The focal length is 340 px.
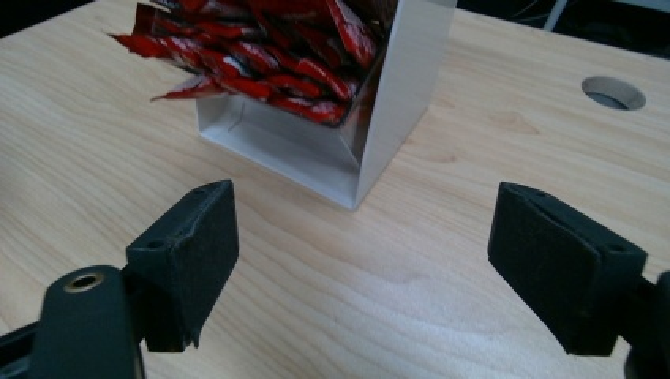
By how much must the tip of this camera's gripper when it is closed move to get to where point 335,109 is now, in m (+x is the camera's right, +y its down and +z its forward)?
(-0.008, -0.042, 0.039)

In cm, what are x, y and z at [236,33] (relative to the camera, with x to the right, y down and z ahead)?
(-4.3, -6.8, 15.0)

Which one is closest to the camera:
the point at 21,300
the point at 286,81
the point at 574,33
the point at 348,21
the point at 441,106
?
the point at 348,21

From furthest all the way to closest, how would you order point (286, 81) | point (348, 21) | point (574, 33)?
point (574, 33) → point (286, 81) → point (348, 21)

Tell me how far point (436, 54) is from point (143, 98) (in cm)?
24.1

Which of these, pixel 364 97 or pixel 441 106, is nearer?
pixel 364 97

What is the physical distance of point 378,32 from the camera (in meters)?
0.157

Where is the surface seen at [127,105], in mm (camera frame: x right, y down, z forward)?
(-174, -71, 286)

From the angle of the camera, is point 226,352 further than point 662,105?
No

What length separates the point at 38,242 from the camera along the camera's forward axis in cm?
20.4

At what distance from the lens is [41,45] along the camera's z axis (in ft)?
1.138

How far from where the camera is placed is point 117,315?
53 millimetres

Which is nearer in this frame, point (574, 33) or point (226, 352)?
point (226, 352)

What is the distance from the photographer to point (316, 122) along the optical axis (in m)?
0.151

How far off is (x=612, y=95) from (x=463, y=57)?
0.448ft

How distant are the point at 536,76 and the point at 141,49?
316 mm

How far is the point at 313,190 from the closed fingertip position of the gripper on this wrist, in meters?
0.118

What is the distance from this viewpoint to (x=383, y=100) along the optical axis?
174 millimetres

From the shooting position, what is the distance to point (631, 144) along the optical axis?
0.256 meters

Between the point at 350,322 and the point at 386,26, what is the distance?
0.476 ft

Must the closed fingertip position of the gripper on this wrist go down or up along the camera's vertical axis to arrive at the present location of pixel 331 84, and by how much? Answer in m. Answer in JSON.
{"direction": "up", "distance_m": 0.052}

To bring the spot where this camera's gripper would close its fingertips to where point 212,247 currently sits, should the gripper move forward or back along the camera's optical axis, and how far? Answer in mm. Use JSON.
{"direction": "back", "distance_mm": 31}

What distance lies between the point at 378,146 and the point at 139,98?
0.218 meters

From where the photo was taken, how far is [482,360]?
0.536 ft

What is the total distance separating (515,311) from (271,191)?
0.519 feet

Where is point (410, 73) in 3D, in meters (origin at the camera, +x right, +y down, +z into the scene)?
(0.044, -0.067, 0.198)

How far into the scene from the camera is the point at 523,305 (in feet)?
0.590
